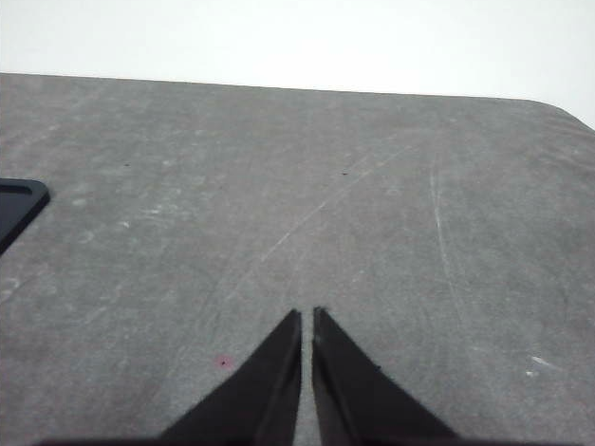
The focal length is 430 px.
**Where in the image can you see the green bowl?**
green bowl not visible

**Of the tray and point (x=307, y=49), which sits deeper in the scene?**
point (x=307, y=49)

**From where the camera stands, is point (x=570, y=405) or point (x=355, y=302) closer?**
point (x=570, y=405)

